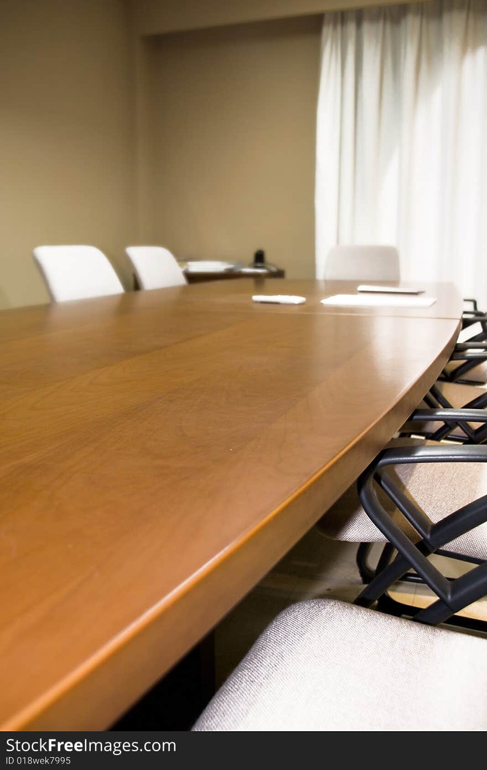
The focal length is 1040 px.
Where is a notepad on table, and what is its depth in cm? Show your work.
Location: (378, 300)
Edge pixels: (321, 300), (435, 301)
Apparent span = √((435 - 321)² + (301 - 300)²) = 114 px
Actual span ≈ 30.8 cm
Distance from the camera = focal length · actual span / apparent span = 1040 · 30.8 / 114 = 281.0 cm
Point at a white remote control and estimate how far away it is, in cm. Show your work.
Location: (280, 299)
Edge pixels: (252, 297), (305, 300)
Apparent span = √((305 - 252)² + (300 - 297)²) = 53 px
Actual span ≈ 14.1 cm
Distance from the camera = focal length · actual span / apparent span = 1040 · 14.1 / 53 = 276.7 cm
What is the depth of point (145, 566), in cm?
138.3
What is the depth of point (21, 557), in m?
1.39
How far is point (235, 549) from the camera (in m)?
1.41
